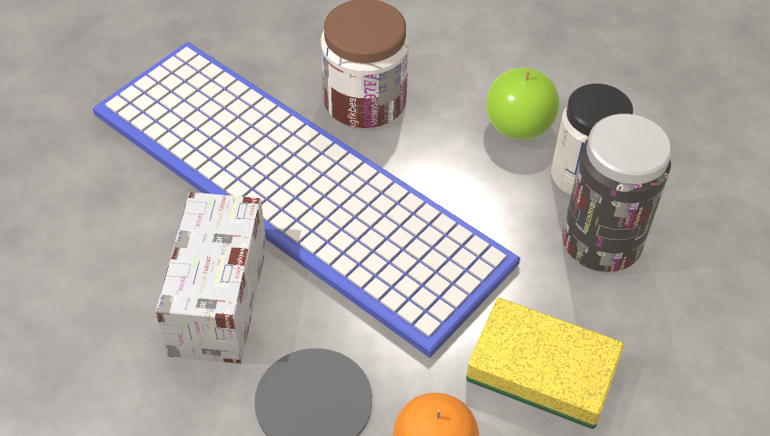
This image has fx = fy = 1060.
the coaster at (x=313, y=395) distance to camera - 87.9 cm.
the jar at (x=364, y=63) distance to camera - 100.1 cm.
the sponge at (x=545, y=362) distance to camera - 87.3 cm.
